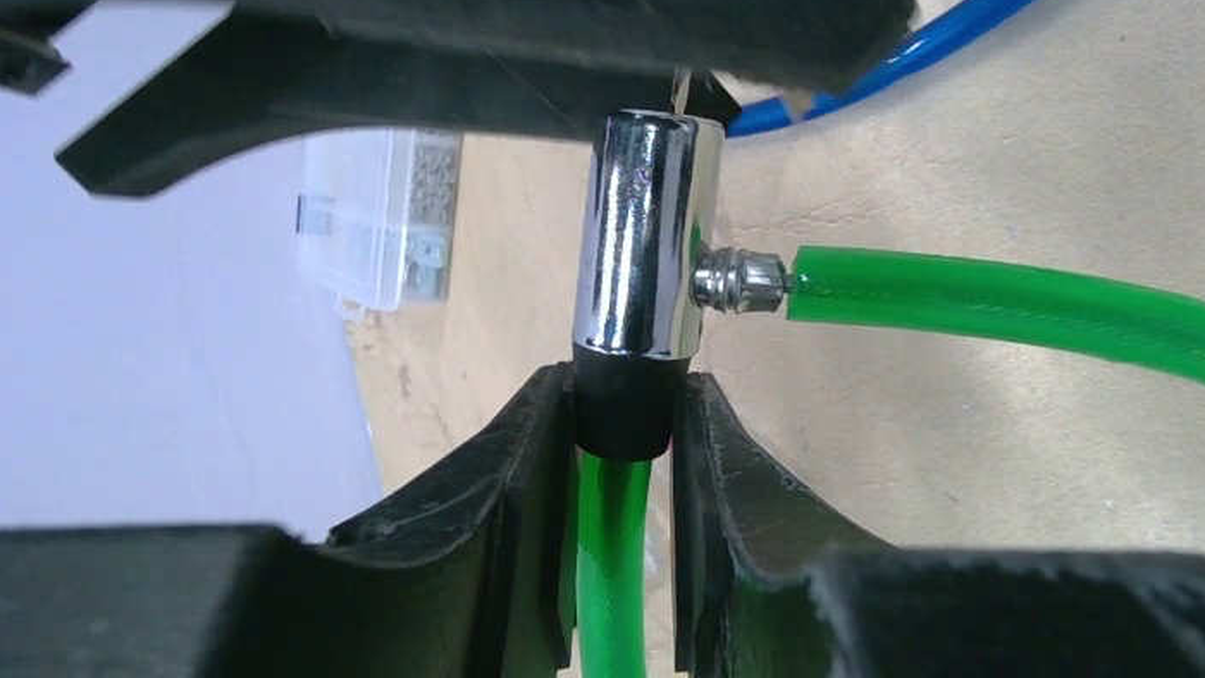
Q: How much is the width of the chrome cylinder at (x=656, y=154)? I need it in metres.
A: 0.020 m
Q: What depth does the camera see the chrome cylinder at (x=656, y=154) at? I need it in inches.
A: 4.5 in
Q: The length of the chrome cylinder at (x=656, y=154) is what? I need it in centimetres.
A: 3.8 cm
